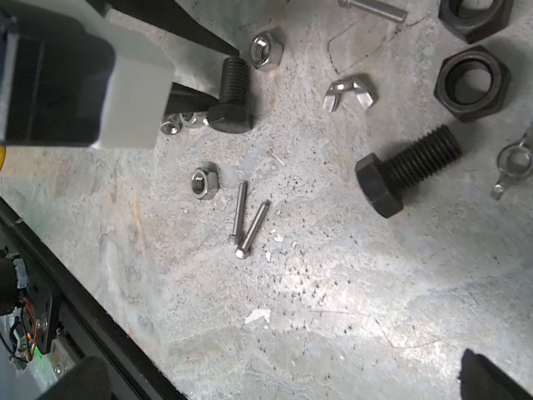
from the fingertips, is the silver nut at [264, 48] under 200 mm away yes
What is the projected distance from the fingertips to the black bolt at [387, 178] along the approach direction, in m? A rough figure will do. Roughly 0.07 m ahead of the tips.
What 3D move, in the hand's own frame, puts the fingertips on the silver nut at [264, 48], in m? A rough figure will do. Shift 0.01 m left, 0.06 m up and 0.16 m forward.
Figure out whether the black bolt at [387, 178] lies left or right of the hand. Right, as far as I can tell.
